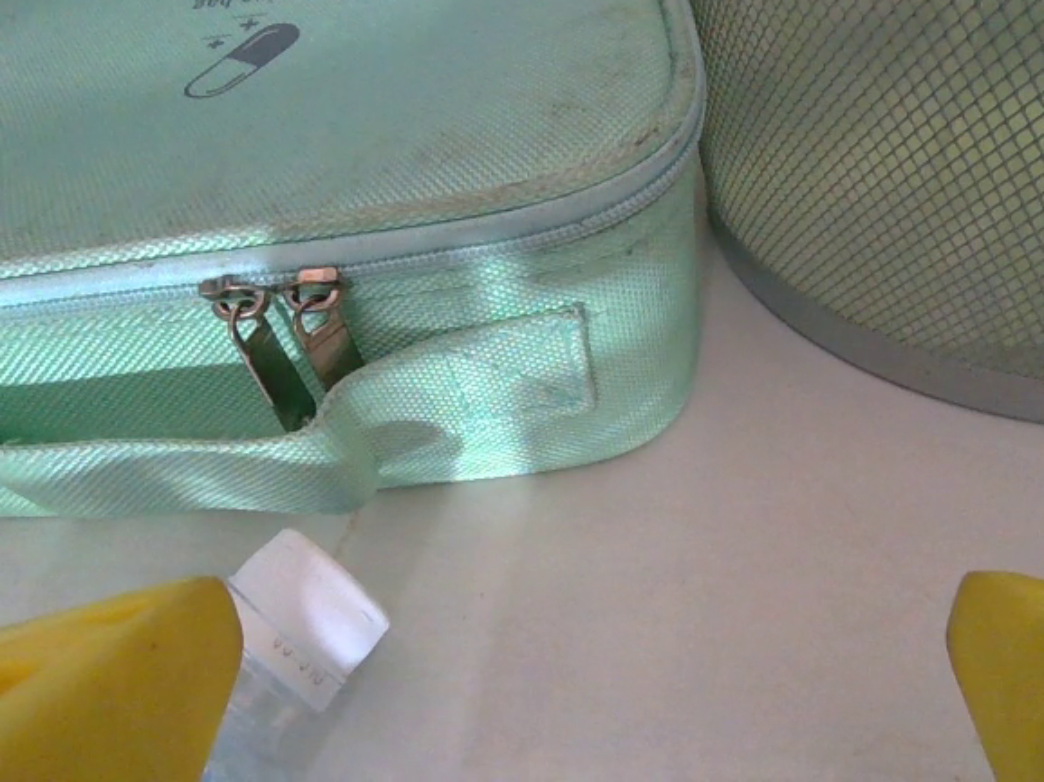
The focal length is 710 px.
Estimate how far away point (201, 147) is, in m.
0.160
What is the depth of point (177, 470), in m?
0.153
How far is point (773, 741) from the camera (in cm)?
14.2
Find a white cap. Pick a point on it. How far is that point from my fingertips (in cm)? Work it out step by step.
Where the fingertips would meet: pixel (590, 611), depth ≈ 9.4 cm
White cap: pixel (298, 634), depth ≈ 13.0 cm
Forward = object depth - fingertip depth = 13.0 - 9.4 = 3.6 cm
Right of the fingertips ≈ -5.3 cm
Down from the fingertips ≈ 1.8 cm
Total distance = √(forward² + right² + down²) = √(3.6² + (-5.3)² + 1.8²) = 6.7 cm
